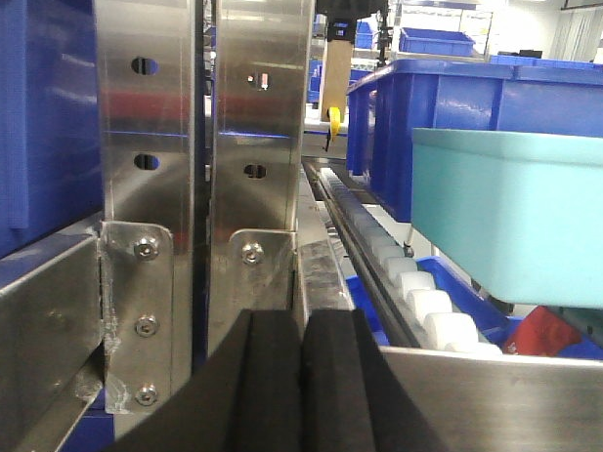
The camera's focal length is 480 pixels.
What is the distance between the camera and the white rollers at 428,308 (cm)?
About 29.7 cm.

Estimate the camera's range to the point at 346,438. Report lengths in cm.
About 7.4 cm.

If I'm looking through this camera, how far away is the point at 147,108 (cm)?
About 24.6 cm.

